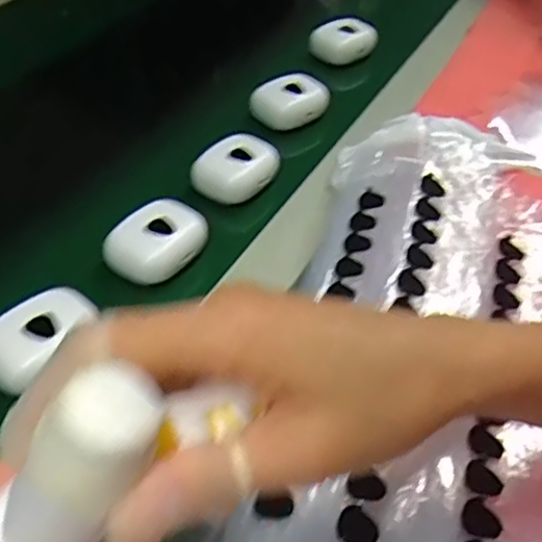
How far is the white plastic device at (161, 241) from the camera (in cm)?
40.2
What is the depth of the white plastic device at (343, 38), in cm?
60.6
